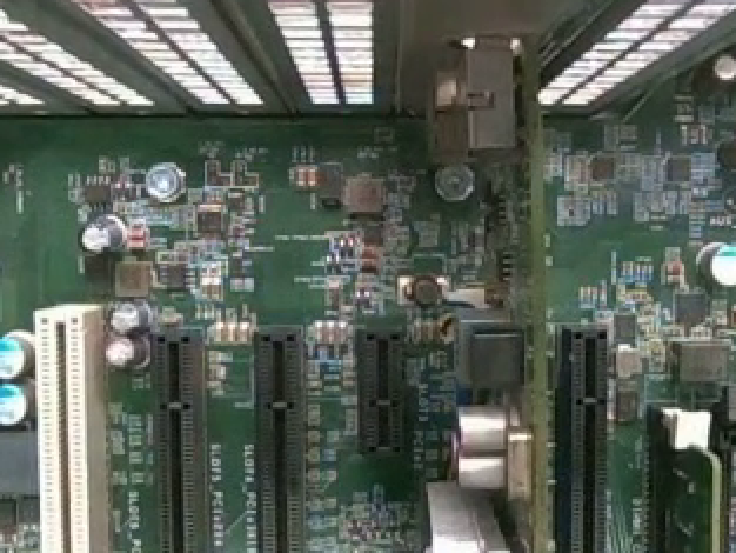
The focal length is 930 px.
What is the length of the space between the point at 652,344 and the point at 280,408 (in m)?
0.078

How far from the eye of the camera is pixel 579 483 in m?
0.187

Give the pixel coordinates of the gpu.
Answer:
(494, 420)

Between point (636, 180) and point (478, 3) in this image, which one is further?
point (636, 180)

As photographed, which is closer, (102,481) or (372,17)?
(372,17)

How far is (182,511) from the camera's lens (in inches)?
7.53

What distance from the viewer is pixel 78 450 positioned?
18.1 centimetres

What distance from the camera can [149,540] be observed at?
7.55 inches

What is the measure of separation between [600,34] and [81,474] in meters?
0.126

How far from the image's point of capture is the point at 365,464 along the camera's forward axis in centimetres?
19.1

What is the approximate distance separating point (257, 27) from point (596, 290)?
4.04 inches

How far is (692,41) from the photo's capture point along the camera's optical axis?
12.1 cm

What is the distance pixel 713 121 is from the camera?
0.617 ft

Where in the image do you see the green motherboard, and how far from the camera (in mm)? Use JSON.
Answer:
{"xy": [304, 252], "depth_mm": 190}

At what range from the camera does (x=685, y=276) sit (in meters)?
0.189

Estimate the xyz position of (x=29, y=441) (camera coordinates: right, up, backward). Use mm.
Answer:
(-67, -33, -186)

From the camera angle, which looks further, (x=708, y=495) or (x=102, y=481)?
(x=102, y=481)

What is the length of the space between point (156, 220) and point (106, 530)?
0.064m

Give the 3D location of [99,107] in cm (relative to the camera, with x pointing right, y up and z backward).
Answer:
(-5.0, 3.2, -17.7)
